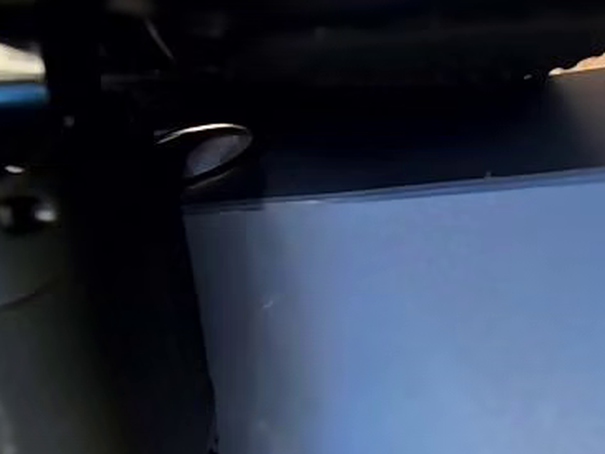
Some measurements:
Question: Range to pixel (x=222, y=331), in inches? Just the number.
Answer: 3

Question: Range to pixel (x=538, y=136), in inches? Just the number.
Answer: 3

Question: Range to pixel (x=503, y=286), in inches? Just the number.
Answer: 3

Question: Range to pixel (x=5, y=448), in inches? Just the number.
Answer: 2

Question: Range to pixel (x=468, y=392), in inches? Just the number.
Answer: 3

